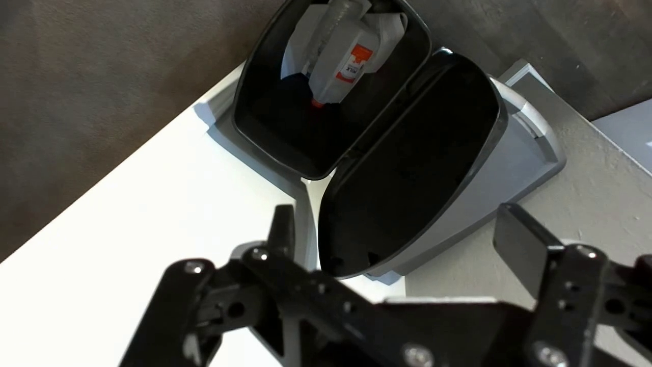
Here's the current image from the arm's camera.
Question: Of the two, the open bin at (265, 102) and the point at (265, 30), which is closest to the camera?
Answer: the point at (265, 30)

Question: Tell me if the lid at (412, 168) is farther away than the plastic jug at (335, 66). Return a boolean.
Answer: false

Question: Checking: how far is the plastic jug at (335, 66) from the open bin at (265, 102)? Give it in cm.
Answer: approximately 21.2 centimeters

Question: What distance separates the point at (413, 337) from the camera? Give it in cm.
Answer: approximately 7.4 centimeters

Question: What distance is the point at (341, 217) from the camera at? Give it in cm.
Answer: approximately 73.0 centimeters

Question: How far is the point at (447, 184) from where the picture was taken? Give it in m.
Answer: approximately 0.496 meters

